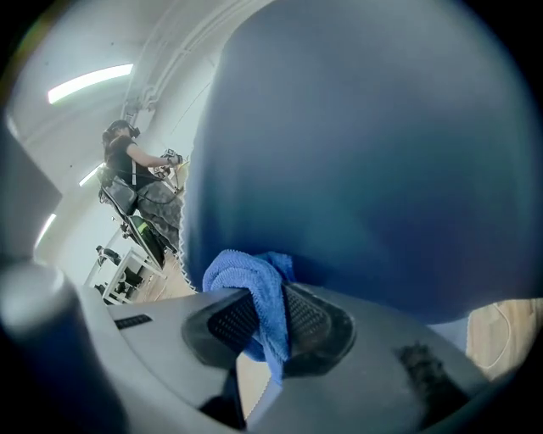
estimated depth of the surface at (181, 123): 2.2 meters
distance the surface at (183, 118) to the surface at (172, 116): 0.4 meters
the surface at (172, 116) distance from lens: 2.1 meters
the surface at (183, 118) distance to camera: 2.1 meters
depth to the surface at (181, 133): 2.4 meters
